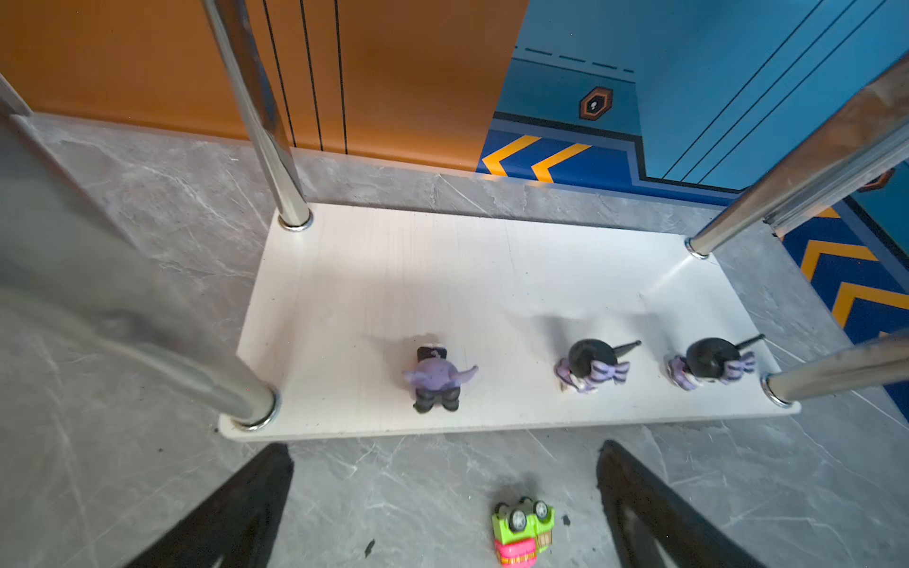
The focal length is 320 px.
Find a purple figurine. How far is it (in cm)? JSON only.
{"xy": [437, 381], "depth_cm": 21.2}
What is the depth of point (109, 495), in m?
0.23
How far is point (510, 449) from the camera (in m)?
0.30
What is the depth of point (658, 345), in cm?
30.7
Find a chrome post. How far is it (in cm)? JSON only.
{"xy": [228, 18], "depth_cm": 17.2}
